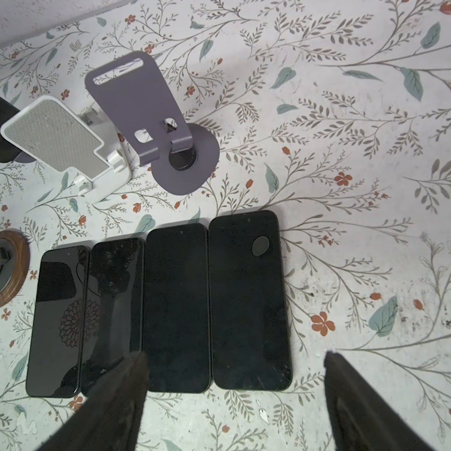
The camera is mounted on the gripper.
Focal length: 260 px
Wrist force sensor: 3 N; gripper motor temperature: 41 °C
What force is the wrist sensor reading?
The wrist force sensor reads 3 N.
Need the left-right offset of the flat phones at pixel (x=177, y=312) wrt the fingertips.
5.4 cm left
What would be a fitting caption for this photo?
Dark-screened phones lie side by side near two small stands on a floral-patterned surface.
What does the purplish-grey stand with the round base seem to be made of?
It seems to be made of metal with a matte finish.
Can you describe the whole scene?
Four phones with dark screens are lined up next to each other on a pale surface printed with leaves, branches and small reddish flowers. Behind them are a white stand and a purplish-grey stand, and a round brown object is partly visible at the left edge. Two dark, blurry gripper fingers show at the bottom.
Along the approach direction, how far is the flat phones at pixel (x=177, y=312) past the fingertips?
12.4 cm
